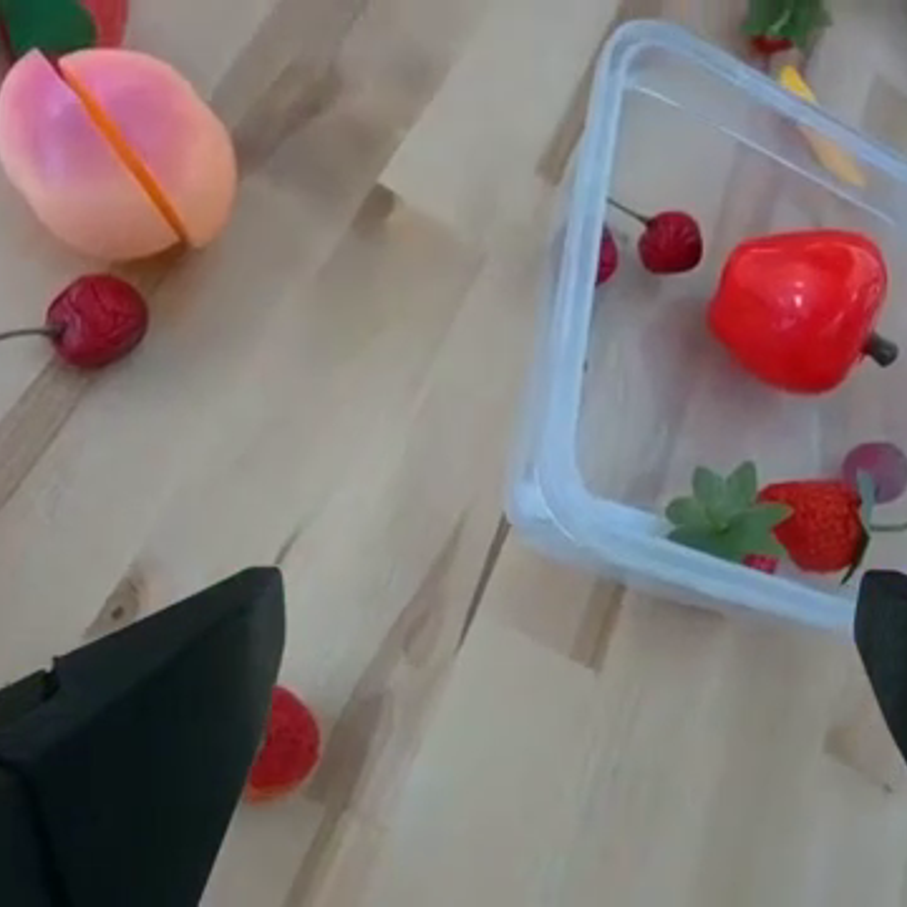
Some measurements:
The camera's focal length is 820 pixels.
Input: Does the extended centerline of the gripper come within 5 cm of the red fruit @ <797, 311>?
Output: no
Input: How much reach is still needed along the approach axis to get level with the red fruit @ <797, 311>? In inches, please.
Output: 6.9 in in the pointing direction.
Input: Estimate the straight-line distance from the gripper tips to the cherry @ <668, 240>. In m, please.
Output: It's 0.209 m.
